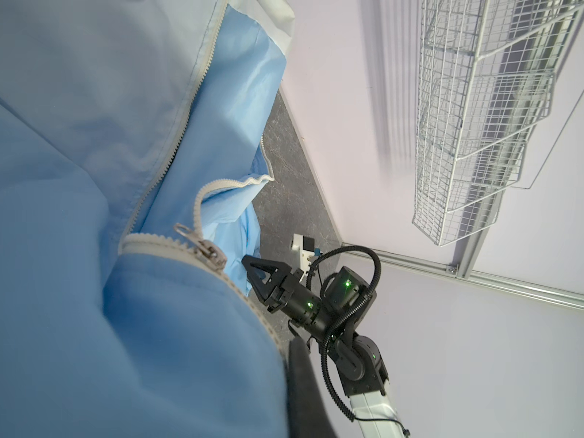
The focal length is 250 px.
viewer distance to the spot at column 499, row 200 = 52.6 centimetres
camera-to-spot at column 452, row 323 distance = 78.9 centimetres
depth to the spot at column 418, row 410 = 72.1 centimetres
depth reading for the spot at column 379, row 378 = 36.1 centimetres
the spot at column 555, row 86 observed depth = 35.1 centimetres
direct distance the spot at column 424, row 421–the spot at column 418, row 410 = 2.3 centimetres
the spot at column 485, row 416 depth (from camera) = 67.6 centimetres
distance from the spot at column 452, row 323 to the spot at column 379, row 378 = 56.9 centimetres
